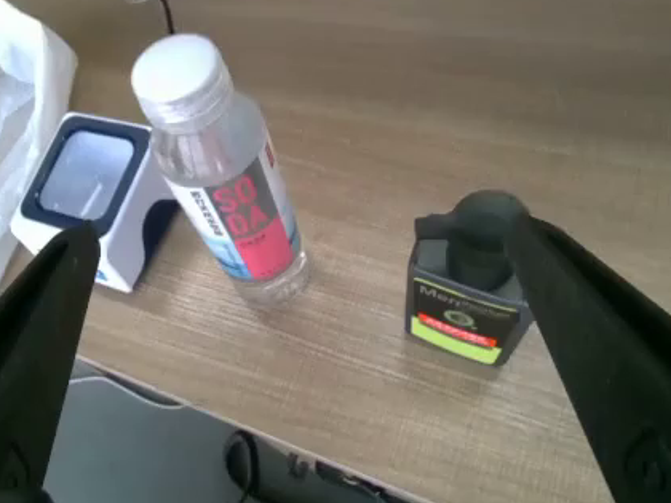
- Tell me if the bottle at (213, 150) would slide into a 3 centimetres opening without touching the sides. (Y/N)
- N.
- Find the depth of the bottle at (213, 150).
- 23.0 centimetres.
